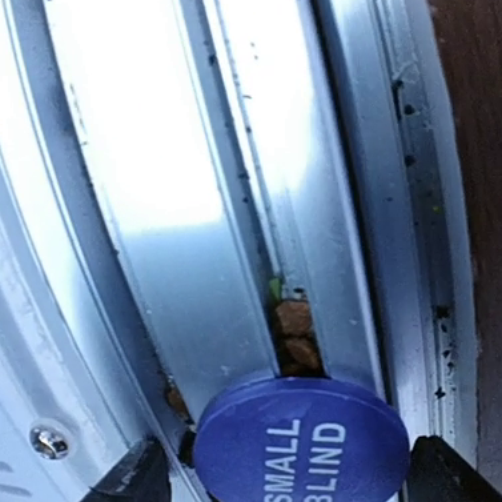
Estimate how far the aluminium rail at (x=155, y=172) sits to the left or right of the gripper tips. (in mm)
Left by 22 mm

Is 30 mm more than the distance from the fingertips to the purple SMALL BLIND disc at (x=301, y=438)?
Yes

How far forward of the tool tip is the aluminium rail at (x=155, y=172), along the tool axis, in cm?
Approximately 0.5 cm

